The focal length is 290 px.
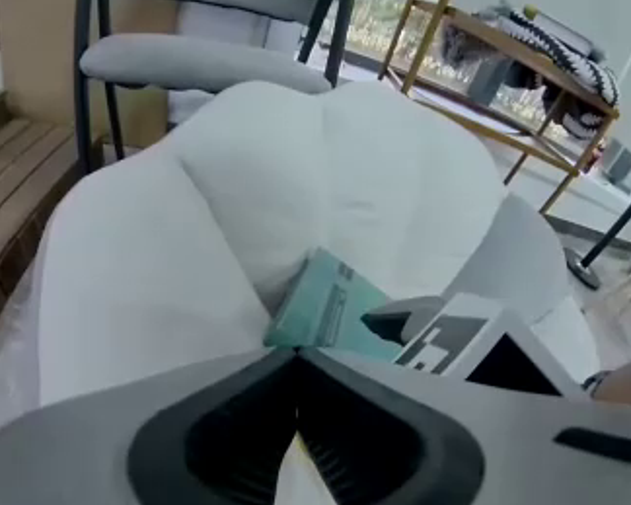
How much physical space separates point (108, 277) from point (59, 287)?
0.039m

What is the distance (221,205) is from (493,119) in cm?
106.5

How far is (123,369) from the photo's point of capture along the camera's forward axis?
17.9 centimetres

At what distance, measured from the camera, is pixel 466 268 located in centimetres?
57.4

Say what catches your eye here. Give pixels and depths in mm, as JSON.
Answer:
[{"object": "grey chair", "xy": [215, 0], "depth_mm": 565}, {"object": "book", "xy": [328, 305], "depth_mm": 358}]

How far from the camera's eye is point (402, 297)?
0.573 meters

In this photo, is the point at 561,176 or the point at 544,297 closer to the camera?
the point at 544,297

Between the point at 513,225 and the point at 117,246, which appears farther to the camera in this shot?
the point at 513,225

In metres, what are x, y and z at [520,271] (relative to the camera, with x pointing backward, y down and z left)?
(-0.546, 0.050, -0.419)

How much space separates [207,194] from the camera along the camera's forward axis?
30.5 centimetres

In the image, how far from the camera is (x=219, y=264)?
0.295m

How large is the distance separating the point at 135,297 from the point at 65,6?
0.977 m

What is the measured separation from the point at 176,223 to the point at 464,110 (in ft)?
3.271

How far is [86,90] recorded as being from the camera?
1.223 ft

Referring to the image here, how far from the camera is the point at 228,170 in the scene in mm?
318

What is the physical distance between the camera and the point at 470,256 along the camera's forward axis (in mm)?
573

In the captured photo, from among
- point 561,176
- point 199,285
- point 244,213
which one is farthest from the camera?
point 561,176

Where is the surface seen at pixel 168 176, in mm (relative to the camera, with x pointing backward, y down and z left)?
(-267, -74, 148)
